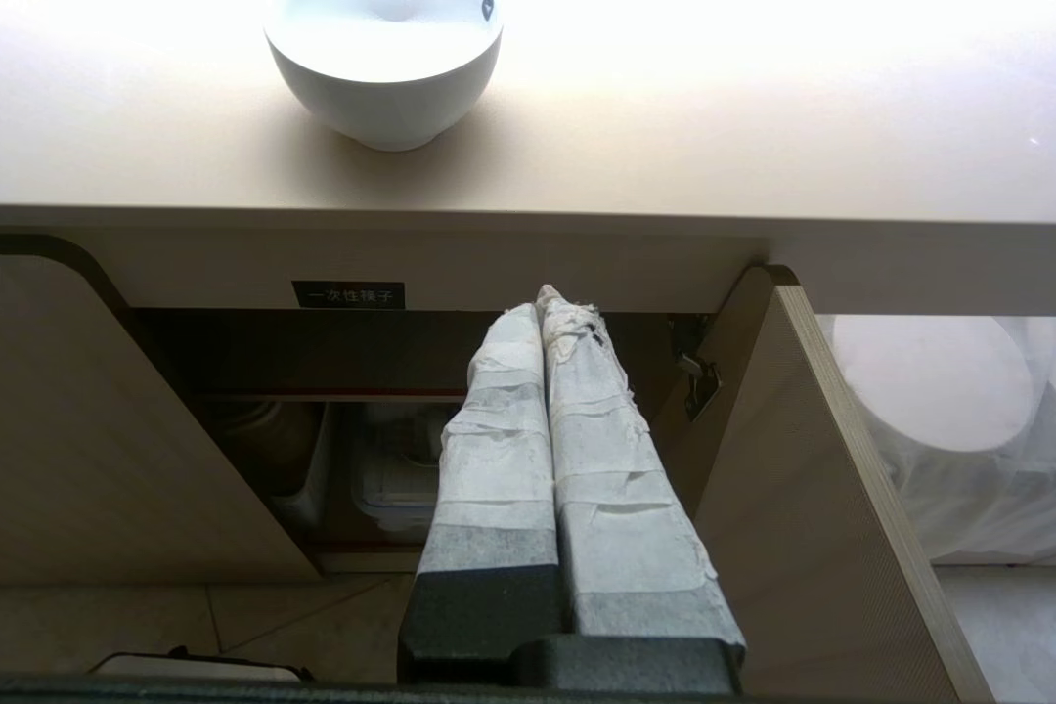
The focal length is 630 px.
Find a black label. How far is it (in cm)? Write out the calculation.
Location: (348, 295)
Edges: (295, 295), (404, 296)
Apparent size = √((404 − 295)² + (296 − 295)²) = 109 px
Physical size ≈ 7.0 cm
Depth = focal length × physical size / apparent size = 630 × 7.0 / 109 = 40.5 cm
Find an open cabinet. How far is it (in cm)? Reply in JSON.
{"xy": [8, 411], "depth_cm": 51.5}
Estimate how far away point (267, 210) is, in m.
0.322
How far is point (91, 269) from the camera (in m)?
0.370
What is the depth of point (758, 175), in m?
0.350
